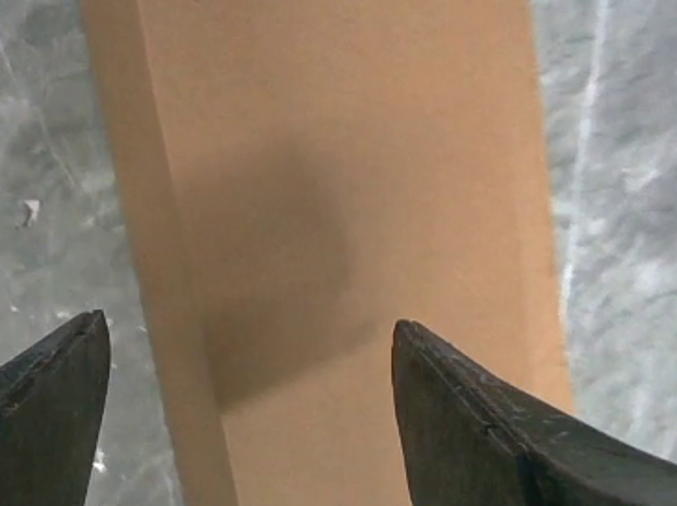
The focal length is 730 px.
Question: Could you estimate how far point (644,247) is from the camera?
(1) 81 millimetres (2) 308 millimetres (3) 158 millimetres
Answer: (2)

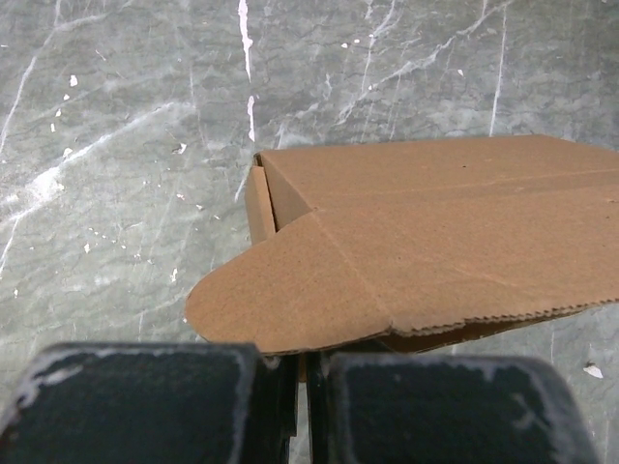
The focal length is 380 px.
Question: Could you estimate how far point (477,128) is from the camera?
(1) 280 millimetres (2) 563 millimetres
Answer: (1)

